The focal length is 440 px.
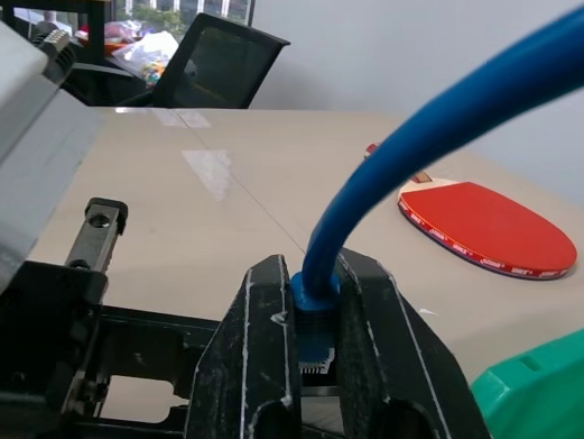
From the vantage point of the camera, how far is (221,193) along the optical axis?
402mm

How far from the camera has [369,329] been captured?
0.067 metres

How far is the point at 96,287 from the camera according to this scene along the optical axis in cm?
10.9

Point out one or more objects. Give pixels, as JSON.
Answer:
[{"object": "blue cable", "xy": [452, 130]}]

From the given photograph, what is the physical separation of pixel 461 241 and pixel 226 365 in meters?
0.372

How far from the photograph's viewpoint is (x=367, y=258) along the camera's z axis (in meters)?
0.086

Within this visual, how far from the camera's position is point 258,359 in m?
0.062

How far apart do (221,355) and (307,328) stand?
0.071 ft

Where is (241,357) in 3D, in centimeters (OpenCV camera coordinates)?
(-0.7, 2.0, 6.3)

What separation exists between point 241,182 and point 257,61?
0.572 meters

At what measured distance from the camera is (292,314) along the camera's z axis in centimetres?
7.1

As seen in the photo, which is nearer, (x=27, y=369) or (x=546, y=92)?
(x=546, y=92)

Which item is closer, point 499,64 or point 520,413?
point 499,64

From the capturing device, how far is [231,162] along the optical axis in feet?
1.526

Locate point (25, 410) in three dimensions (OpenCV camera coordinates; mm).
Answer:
(-52, 37, 83)

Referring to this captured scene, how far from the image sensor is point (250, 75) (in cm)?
92.1

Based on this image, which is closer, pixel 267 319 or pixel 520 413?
pixel 267 319
